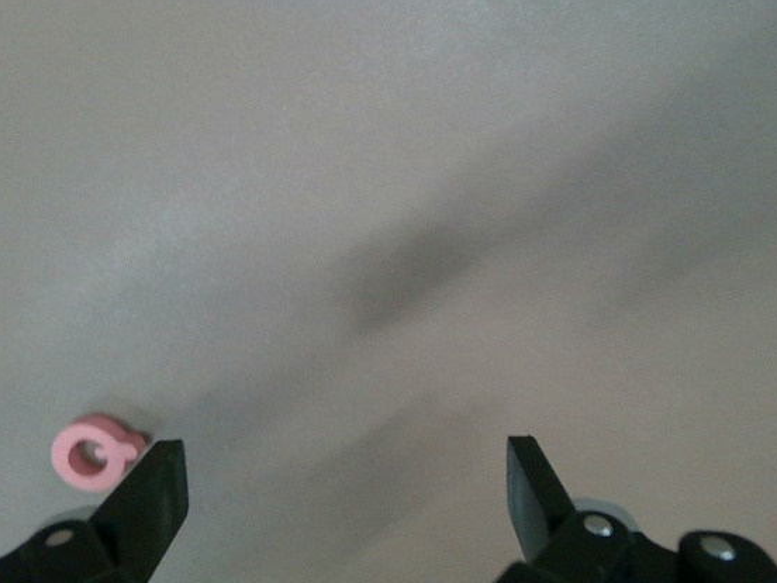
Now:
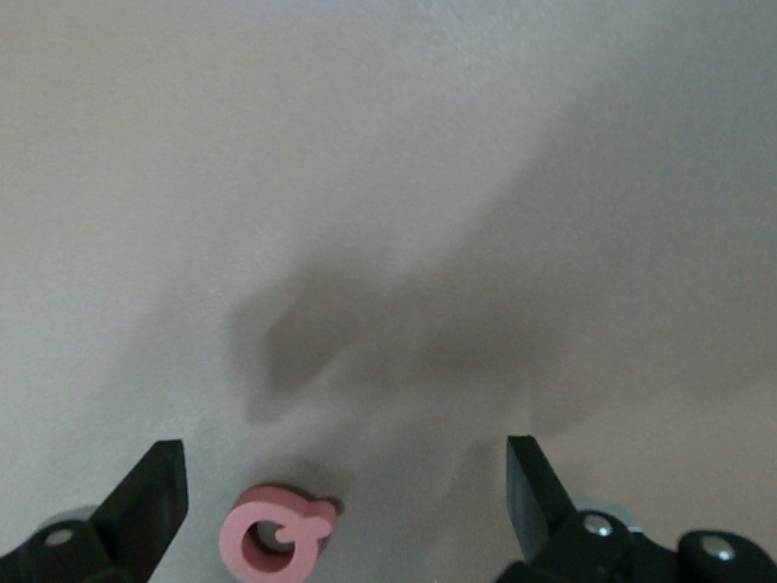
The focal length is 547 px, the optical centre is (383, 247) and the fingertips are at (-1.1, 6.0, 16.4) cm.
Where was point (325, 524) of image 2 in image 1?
[133, 450]
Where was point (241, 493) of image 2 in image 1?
[77, 416]
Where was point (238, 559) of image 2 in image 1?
[64, 464]
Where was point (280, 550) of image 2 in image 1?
[97, 463]
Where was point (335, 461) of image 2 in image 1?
[154, 409]
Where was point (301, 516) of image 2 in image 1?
[118, 441]
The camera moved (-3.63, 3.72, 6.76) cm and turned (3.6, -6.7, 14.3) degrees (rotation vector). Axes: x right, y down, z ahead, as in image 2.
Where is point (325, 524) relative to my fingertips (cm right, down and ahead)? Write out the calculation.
In image 1: (133, 450)
Lens distortion: small
Corrected for the turn = (133, 450) rotated by (-3.6, 6.7, -14.3) degrees = (261, 528)
Shift in x = 261 - 325 = -64 px
Pixels from centre = 261 - 383 = -122 px
Depth = (focal length × move right - pixels from centre × move ahead) / shift = (547 × (-3.63) - (-122) × 6.76) / (-64) = (-1985.61 - (-824.72)) / (-64) = -1160.89 / (-64) = 18.1 cm
Right of the camera = (x - centre x) × depth / focal length = (325 - 383) × 18.1 / 547 = -1.9 cm
Down from the camera = (y - centre y) × depth / focal length = (524 - 247) × 18.1 / 547 = 9.2 cm
From the fingertips = (right, down, depth) - fingertips = (-1.9, 9.2, 18.1) - (-1.1, 6.0, 16.4) = (-0.8, 3.2, 1.7) cm
Would closing now pinch that exact spot? no
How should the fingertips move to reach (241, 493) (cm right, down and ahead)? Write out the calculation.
In image 1: (77, 416)
Lens distortion: small, but the point shifts too little to triangulate reliably
Depth by eye ≈ 18.7 cm
Right of the camera = (x - centre x) × depth / focal length = (241 - 383) × 18.7 / 547 = -4.9 cm
Down from the camera = (y - centre y) × depth / focal length = (493 - 247) × 18.7 / 547 = 8.4 cm
From the fingertips = (right, down, depth) - fingertips = (-4.9, 8.4, 18.7) - (-1.1, 6.0, 16.4) = (-3.8, 2.4, 2.3) cm
Would closing now pinch that exact spot? no
